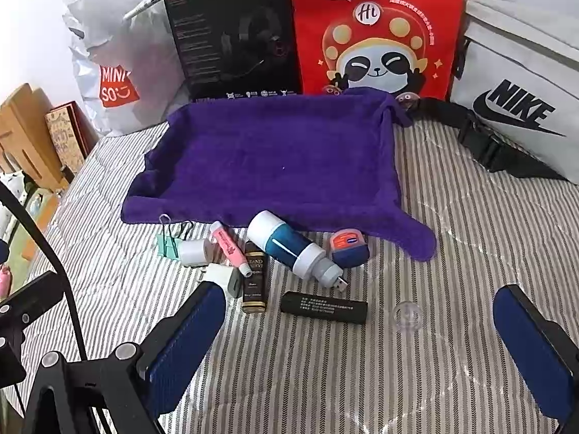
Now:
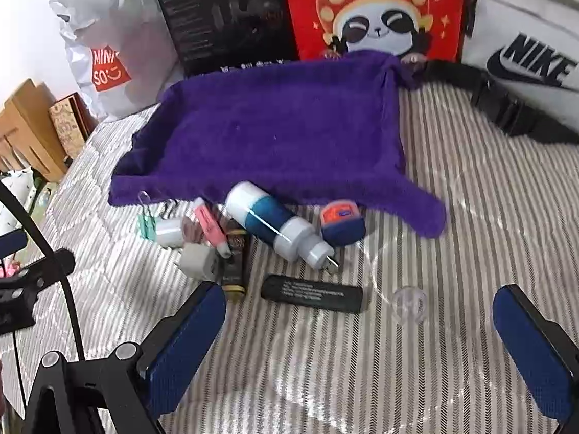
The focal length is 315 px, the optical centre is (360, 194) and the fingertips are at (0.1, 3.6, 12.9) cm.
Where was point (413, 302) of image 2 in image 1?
[410, 314]
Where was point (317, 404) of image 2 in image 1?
[333, 400]
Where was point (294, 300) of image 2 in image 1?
[310, 314]
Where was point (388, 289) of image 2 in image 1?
[389, 303]
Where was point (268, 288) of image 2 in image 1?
[285, 303]
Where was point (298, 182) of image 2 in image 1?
[307, 210]
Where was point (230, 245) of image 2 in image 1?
[251, 265]
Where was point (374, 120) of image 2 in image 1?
[372, 155]
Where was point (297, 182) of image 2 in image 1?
[306, 211]
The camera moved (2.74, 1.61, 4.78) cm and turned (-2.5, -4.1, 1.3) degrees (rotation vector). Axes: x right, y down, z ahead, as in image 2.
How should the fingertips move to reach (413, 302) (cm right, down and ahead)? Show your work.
In image 1: (410, 314)
Lens distortion: small
Without the rotation = (410, 314) rotated by (2.5, 4.1, -1.3) degrees = (435, 299)
Parallax in x = 435 − 413 = 22 px
Pixels from centre = 435 − 360 = 75 px
Depth = (focal length × move right − pixels from centre × move ahead) / parallax = (315 × 2.74 − 75 × 4.78) / 22 = (863.1 − 358.5) / 22 = 504.6 / 22 = 22.9 cm
Right of the camera ≈ 4.1 cm
Down from the camera ≈ 8.3 cm
Offset = (right, down, depth) − fingertips = (4.1, 8.3, 22.9) − (0.1, 3.6, 12.9) = (4.0, 4.7, 10.0) cm
Would closing now pinch that exact spot? no
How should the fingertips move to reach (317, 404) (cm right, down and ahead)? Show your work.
In image 1: (333, 400)
Lens distortion: too large to triangulate
Depth ≈ 18.2 cm
Right of the camera ≈ -3.0 cm
Down from the camera ≈ 14.6 cm
Offset = (right, down, depth) − fingertips = (-3.0, 14.6, 18.2) − (0.1, 3.6, 12.9) = (-3.1, 11.0, 5.3) cm
Would closing now pinch that exact spot? no
